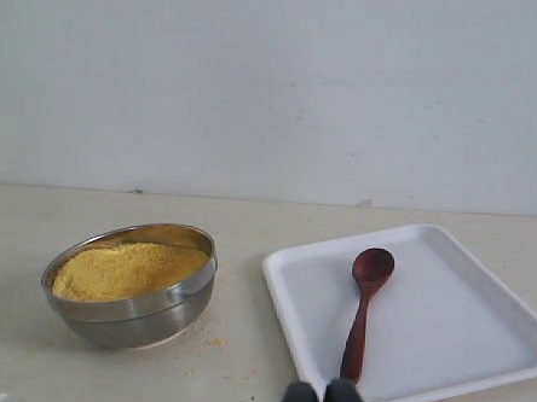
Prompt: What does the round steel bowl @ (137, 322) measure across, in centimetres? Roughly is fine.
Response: 13 centimetres.

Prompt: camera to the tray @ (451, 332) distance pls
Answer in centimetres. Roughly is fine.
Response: 48 centimetres.

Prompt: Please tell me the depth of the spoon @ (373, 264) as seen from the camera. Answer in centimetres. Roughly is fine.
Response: 56 centimetres.

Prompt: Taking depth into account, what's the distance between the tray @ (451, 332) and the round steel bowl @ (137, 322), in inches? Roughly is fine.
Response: 10 inches.

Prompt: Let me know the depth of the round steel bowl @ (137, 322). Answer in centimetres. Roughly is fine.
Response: 46 centimetres.

